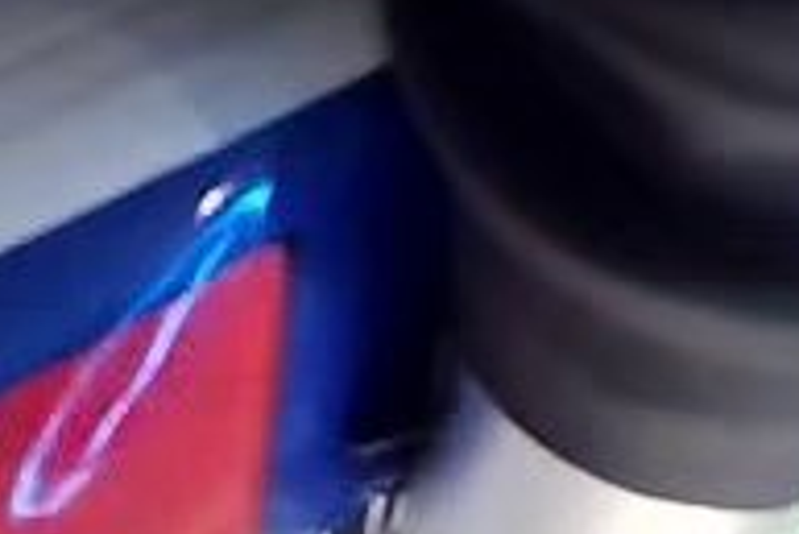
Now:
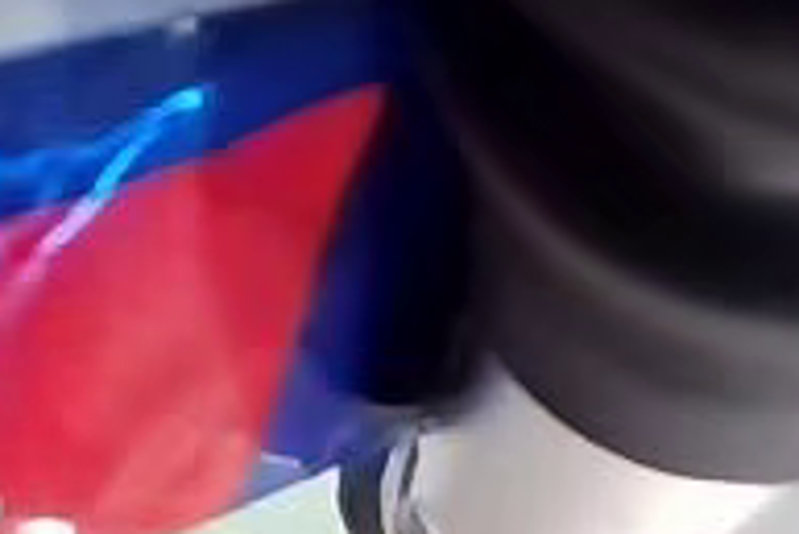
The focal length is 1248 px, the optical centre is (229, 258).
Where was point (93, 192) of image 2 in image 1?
moved
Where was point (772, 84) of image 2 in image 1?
on the gripper
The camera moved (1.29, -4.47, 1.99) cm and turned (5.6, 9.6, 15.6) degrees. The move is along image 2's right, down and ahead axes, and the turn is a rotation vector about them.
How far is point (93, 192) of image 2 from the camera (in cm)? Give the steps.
Same point in image 1: it moved, so can't triangulate
Depth ≈ 10.2 cm
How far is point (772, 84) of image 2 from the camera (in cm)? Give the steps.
Same point in image 1: it moves with the camera, so can't triangulate
Depth ≈ 7.2 cm
